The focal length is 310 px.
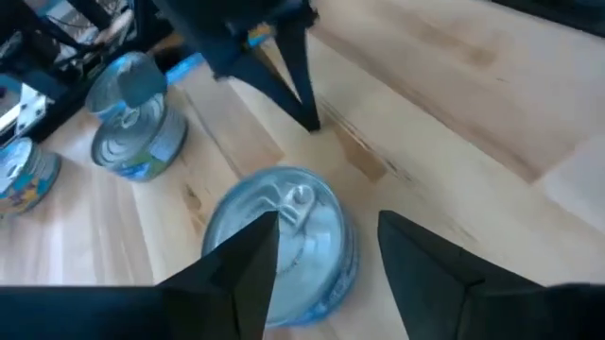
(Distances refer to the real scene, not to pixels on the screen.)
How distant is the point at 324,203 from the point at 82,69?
0.431 m

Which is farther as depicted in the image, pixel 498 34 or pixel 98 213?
pixel 98 213

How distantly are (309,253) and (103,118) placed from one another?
0.928 ft

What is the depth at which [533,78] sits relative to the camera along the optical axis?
17.8 cm

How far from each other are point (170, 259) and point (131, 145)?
0.348ft

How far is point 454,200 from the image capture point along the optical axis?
164 mm

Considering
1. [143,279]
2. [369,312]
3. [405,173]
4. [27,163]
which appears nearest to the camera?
[369,312]

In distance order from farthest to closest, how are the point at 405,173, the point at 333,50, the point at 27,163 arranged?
the point at 27,163, the point at 333,50, the point at 405,173

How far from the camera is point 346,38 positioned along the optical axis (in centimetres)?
26.1

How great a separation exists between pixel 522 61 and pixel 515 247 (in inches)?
4.61

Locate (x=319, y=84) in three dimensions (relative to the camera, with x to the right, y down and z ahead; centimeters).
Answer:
(1.2, -7.1, 24.7)

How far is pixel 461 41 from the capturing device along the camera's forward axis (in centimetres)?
21.1

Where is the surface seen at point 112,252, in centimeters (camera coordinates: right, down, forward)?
(-16.1, 6.7, 25.4)

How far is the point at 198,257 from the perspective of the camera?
0.216 m

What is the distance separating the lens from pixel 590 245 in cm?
13.3

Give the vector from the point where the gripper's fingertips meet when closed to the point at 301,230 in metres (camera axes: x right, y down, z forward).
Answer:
(-0.012, 0.011, 0.048)

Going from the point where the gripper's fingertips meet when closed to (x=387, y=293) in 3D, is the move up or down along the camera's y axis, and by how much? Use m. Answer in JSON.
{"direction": "down", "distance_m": 0.043}

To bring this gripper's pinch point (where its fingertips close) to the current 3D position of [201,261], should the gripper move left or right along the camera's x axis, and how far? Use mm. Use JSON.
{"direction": "left", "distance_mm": 33}

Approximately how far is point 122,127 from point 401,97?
246mm

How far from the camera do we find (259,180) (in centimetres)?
18.2

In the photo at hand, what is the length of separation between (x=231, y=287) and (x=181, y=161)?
0.238 meters

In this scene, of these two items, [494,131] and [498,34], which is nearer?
[494,131]

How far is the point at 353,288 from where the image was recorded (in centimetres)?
16.4

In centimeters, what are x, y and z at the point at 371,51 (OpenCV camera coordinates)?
(5.3, -9.6, 24.2)

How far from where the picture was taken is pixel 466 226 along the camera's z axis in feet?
0.511

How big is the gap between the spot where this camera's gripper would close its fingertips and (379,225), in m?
0.016

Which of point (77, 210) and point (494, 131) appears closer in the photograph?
point (494, 131)
